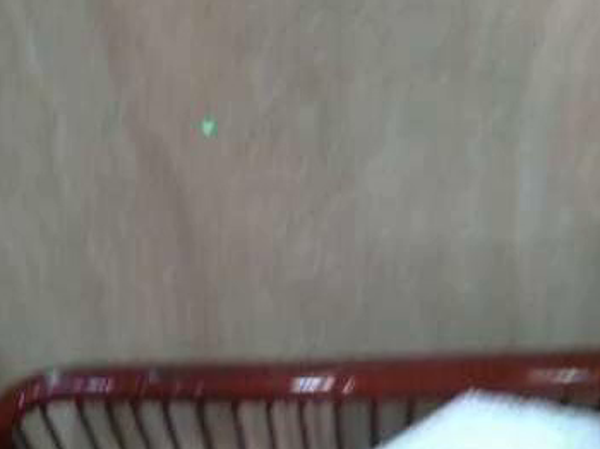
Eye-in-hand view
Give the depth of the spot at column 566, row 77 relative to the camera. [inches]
The distance between the lens and the spot at column 566, row 77 is 8.5 in.
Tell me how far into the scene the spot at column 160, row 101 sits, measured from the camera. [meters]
The distance between the lens and the spot at column 160, row 101 is 0.239 m.
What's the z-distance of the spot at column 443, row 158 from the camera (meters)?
The range from the camera to the spot at column 443, row 158 is 0.237 m.
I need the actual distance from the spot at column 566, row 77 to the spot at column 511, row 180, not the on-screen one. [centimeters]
The vector from the spot at column 566, row 77 to the spot at column 511, row 180 has a length of 3.5 cm.
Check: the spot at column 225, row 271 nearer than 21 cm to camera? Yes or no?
no
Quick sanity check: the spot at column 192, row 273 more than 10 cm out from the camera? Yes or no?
yes
